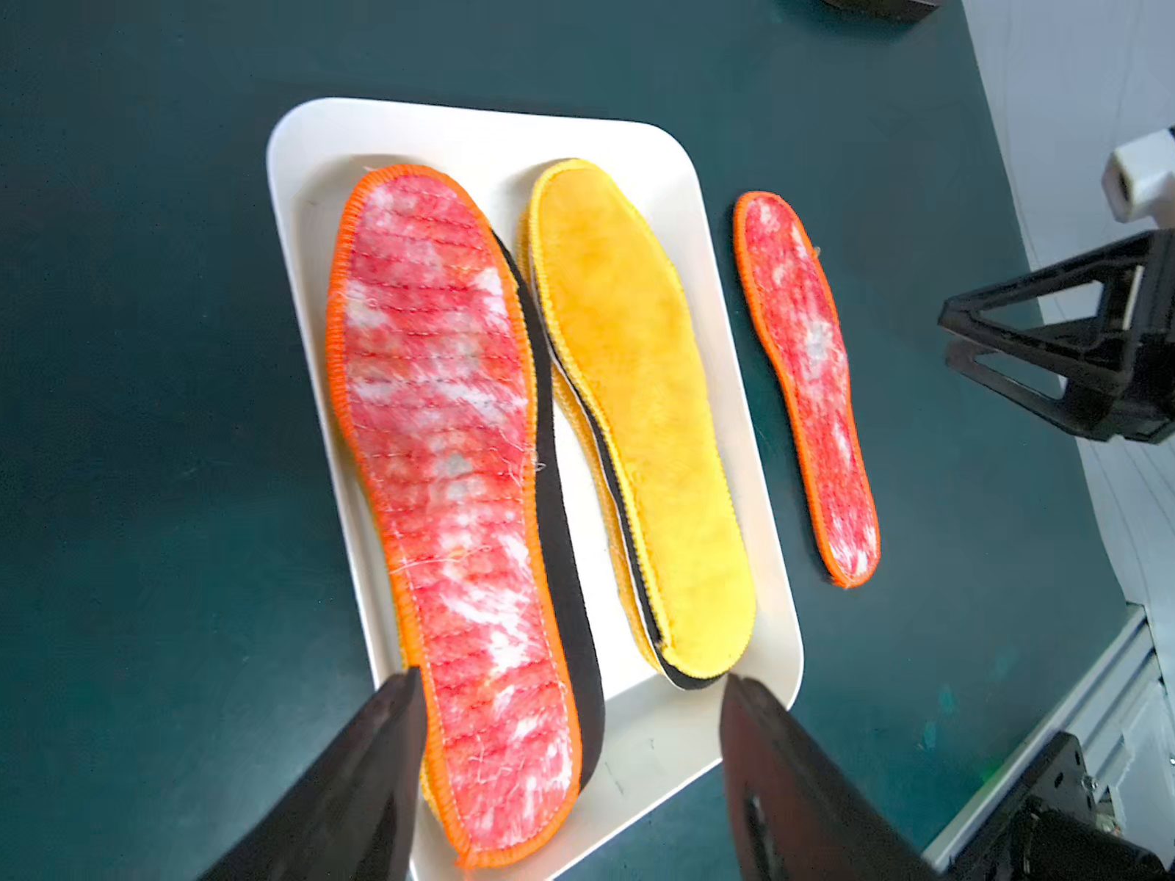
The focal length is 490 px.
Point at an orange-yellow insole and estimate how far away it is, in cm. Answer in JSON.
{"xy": [634, 397], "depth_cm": 22.1}
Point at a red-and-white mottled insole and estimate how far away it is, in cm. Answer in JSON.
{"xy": [443, 428], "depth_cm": 17.7}
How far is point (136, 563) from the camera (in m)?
0.164
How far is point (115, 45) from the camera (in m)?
0.176
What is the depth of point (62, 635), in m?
0.154
